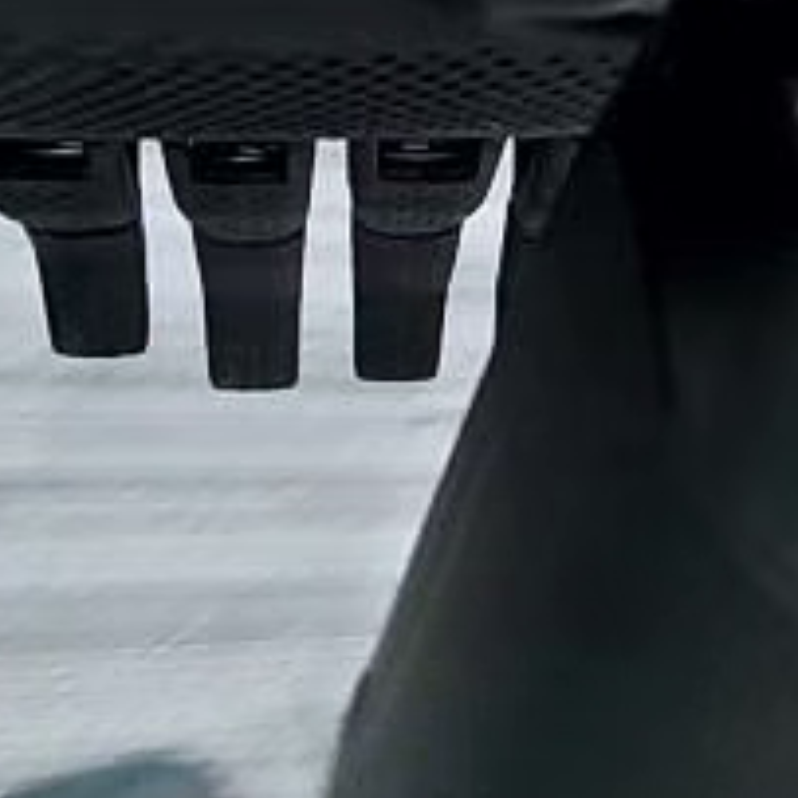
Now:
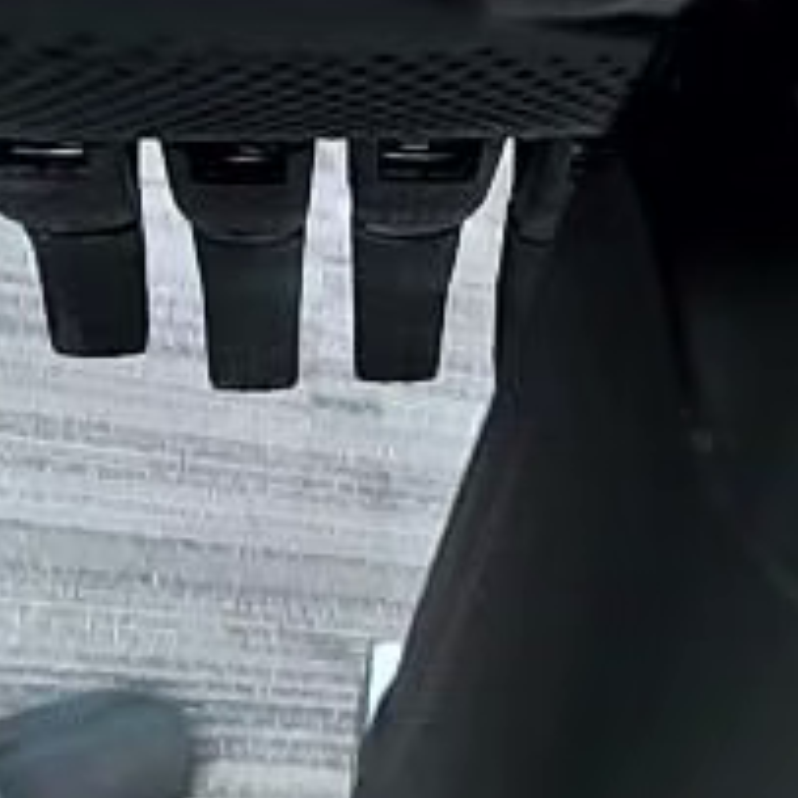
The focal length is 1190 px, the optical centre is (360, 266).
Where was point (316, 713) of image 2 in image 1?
hidden
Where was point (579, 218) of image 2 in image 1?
on the gripper
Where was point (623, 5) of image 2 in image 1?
on the gripper
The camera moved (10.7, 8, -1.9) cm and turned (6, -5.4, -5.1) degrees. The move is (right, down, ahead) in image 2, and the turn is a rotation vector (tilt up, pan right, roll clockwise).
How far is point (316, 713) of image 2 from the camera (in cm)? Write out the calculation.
Match in image 1: hidden, so can't triangulate
Estimated depth: about 61.8 cm
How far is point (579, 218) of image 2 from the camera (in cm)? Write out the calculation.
Match in image 1: it moves with the camera, so can't triangulate
Estimated depth: about 7.5 cm
